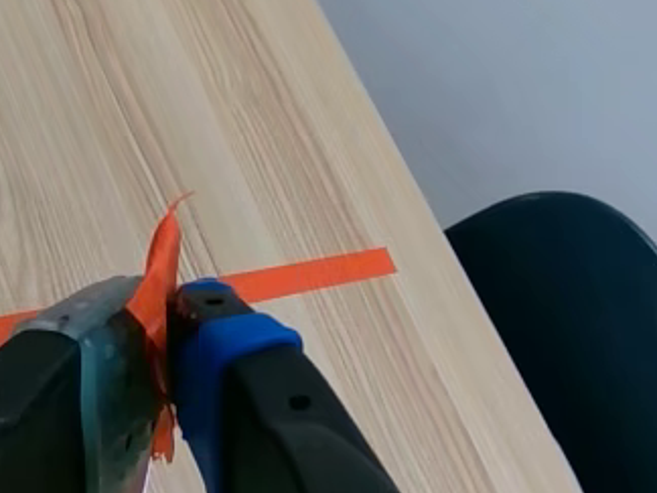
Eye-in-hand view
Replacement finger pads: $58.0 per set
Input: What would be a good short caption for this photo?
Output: Gripper holding an orange item over a wooden table
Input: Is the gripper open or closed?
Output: Closed, pinching something
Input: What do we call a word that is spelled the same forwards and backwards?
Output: A word spelled the same forwards and backwards is called a palindrome.
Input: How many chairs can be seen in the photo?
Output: One
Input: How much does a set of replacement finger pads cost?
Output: A set of replacement finger pads costs $58.0.
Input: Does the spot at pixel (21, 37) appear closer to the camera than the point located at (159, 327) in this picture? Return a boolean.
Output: false
